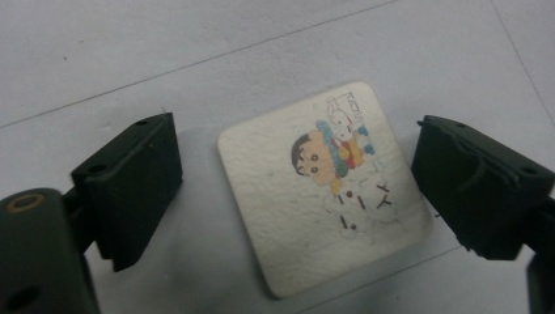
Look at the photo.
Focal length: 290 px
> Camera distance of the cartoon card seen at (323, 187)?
The cartoon card seen at (323, 187) appears at a camera distance of 3.7 in.
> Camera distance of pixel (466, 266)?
Pixel (466, 266) appears at a camera distance of 3.7 in.
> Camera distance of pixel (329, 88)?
Pixel (329, 88) appears at a camera distance of 4.0 in.
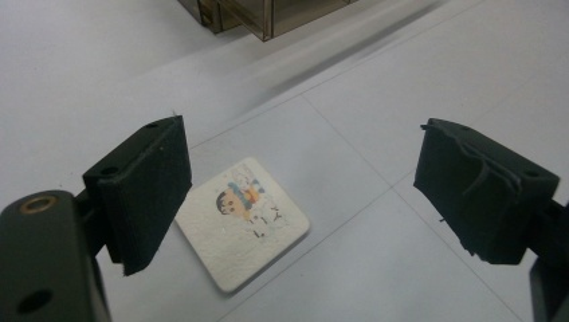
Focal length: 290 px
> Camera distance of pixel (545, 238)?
Pixel (545, 238) appears at a camera distance of 2.5 in.
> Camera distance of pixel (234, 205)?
Pixel (234, 205) appears at a camera distance of 6.3 in.
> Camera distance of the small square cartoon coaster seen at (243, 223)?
The small square cartoon coaster seen at (243, 223) appears at a camera distance of 6.2 in.
